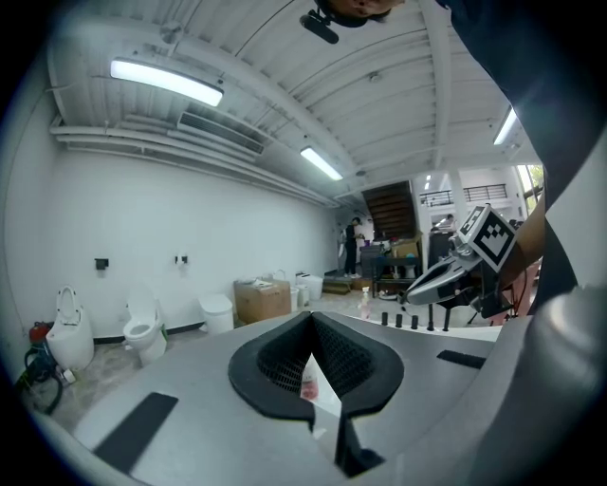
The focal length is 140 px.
When the surface at [329, 244] and the surface at [345, 270] are compared by distance to the camera, the closer is the surface at [345, 270].
The z-distance from the camera to the surface at [260, 215] is 2.73 m.
Looking at the surface at [205, 238] and the surface at [248, 214], the one further back is the surface at [248, 214].
Between the surface at [329, 158] and the surface at [221, 272], the one that comes first in depth is the surface at [221, 272].
The vector from the surface at [329, 158] to the surface at [260, 215] has a length of 1.75 m.
distance from the surface at [345, 270] to the surface at [248, 214] is roughly 2.84 m
